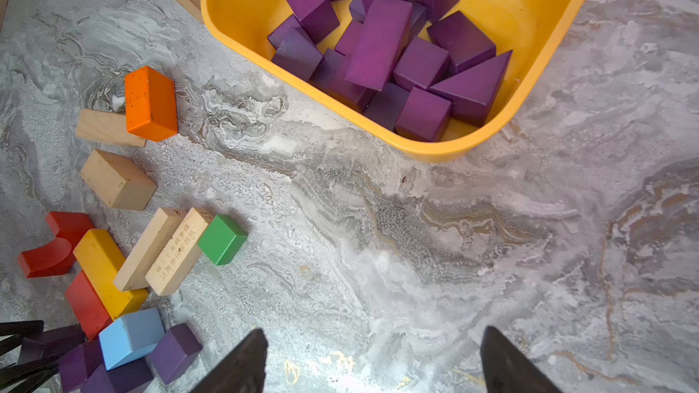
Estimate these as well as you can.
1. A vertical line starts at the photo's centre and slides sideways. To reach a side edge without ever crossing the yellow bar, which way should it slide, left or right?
Right.
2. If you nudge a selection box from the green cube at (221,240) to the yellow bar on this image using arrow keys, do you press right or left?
Left.
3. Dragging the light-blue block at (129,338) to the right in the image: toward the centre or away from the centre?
Toward the centre.
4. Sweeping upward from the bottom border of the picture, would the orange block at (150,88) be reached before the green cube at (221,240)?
No.
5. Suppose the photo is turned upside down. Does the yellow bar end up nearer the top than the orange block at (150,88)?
Yes.
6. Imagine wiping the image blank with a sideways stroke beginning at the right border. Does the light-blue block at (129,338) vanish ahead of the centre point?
No.
